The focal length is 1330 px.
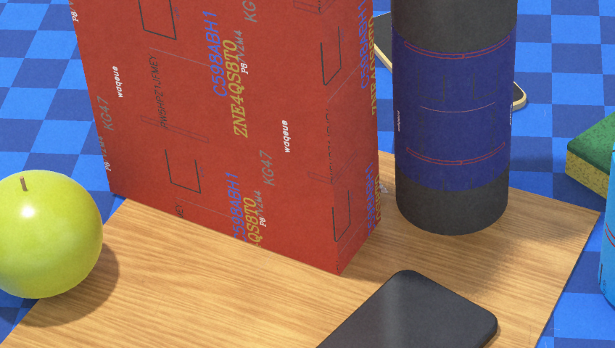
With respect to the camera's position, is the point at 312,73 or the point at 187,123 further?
the point at 187,123

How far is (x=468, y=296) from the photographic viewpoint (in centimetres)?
83.9

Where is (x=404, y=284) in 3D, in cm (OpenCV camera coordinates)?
(6.1, 6.9, 83.9)

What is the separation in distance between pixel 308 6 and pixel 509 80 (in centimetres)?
15.8

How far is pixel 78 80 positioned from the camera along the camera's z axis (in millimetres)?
1037

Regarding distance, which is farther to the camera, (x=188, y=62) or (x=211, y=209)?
(x=211, y=209)

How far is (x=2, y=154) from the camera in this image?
97.7 cm

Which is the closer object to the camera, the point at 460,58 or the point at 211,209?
the point at 460,58

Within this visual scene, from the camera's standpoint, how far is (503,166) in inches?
33.90

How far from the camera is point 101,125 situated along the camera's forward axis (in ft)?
2.917

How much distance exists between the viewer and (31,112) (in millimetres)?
1012

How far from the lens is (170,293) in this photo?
0.857 metres

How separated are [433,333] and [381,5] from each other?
1.197 ft

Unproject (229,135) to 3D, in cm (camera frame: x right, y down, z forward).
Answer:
(-4.8, -2.4, 82.7)

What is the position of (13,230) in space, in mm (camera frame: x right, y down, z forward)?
(-179, 35, 811)

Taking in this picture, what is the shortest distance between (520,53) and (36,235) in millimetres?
415

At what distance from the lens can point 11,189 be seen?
82.7cm

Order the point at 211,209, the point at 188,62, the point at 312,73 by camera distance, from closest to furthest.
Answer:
1. the point at 312,73
2. the point at 188,62
3. the point at 211,209

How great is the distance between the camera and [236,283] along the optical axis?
86.0cm

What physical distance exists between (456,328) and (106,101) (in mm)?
269

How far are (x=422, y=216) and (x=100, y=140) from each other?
0.729 ft

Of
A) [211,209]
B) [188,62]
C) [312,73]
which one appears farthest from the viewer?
[211,209]

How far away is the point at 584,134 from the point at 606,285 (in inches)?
5.12
